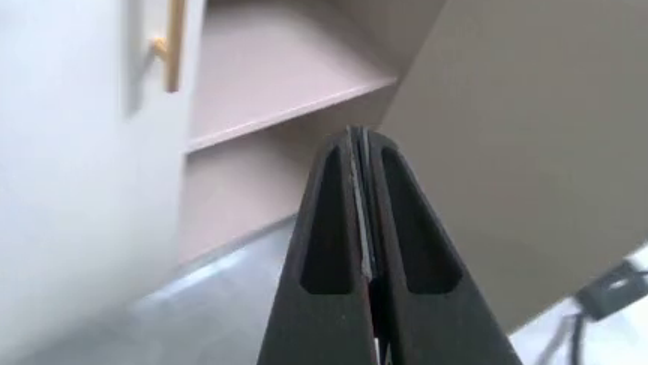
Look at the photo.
Report the depth value at the point at (65,223).

Roughly 488 mm.

Tell which is farther away: the door at (623,89) or the point at (129,129).

My answer is the door at (623,89).

Depth order question: does the point at (171,197) come after the point at (183,278) going away from the camera? Answer yes or no.

no

In terms of distance to the camera, which is greater: the point at (564,147) or the point at (486,185)?

It would be the point at (486,185).

how far away is the point at (443,30) from the camera in this shot

Its depth is about 669 mm.

